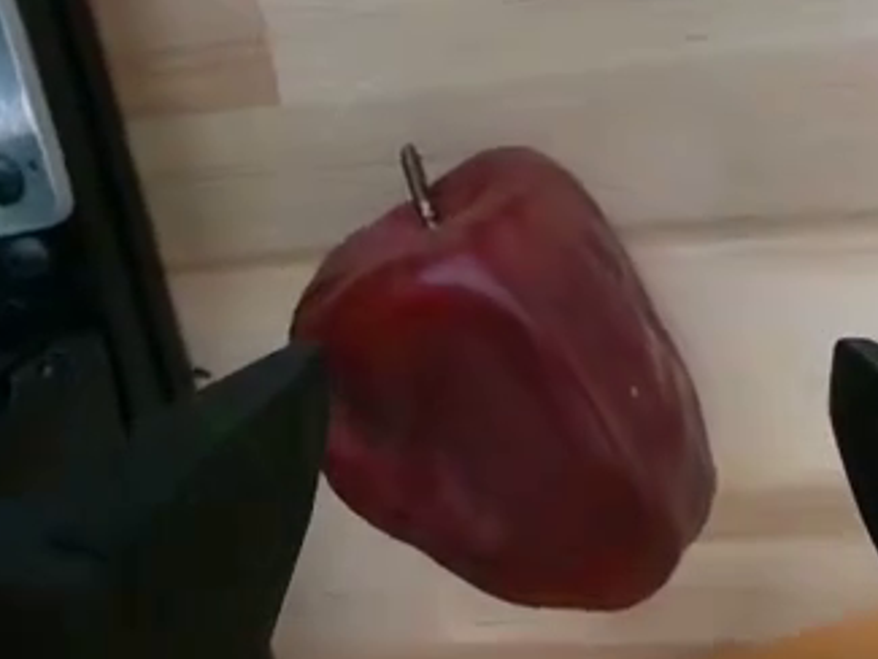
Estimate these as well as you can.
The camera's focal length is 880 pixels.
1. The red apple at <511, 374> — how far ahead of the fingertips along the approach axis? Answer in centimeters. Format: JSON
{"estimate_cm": 2}
